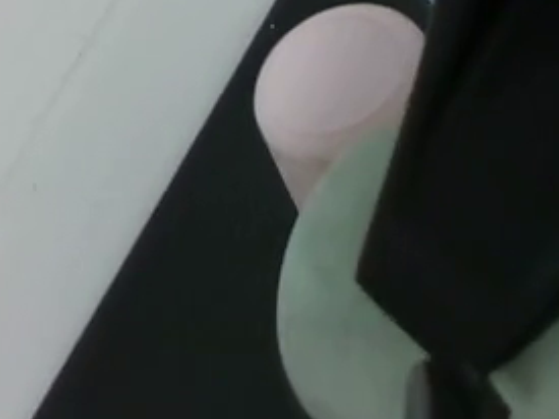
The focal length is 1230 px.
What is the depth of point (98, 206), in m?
0.588
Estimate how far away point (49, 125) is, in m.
0.557
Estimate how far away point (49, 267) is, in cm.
57.3
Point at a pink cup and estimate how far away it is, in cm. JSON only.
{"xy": [330, 74], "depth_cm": 39.9}
